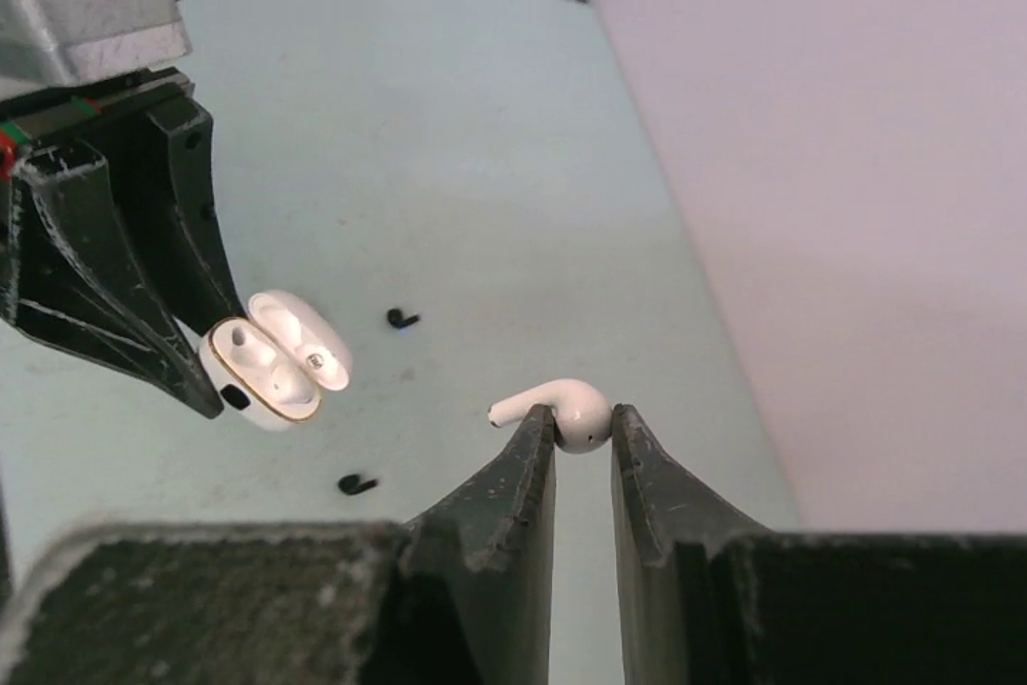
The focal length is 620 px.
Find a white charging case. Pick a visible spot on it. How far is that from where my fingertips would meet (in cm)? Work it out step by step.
Where the fingertips would meet: at (582, 417), depth ≈ 14.9 cm
White charging case: at (271, 356), depth ≈ 25.6 cm
Forward = object depth − fingertip depth = 25.6 − 14.9 = 10.7 cm
Right of the fingertips ≈ -13.1 cm
Down from the fingertips ≈ -1.3 cm
Total distance = √(forward² + right² + down²) = √(10.7² + (-13.1)² + (-1.3)²) = 17.0 cm
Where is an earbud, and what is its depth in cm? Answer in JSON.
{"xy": [578, 406], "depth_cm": 14.1}
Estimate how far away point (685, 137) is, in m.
0.830
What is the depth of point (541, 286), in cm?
65.8
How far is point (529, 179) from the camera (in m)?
0.705
